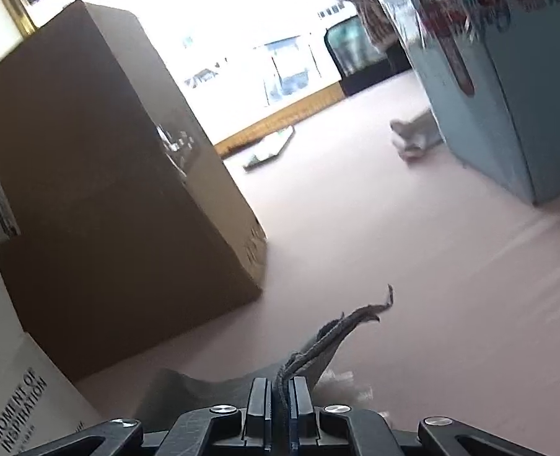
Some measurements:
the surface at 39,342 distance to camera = 0.399 m
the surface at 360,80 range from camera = 1.554 m
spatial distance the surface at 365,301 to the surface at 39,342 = 0.314 m
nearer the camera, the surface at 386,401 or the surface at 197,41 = the surface at 386,401
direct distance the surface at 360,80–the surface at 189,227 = 1.353 m
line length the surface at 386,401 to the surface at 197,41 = 3.365 m
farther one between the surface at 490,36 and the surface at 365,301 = the surface at 365,301
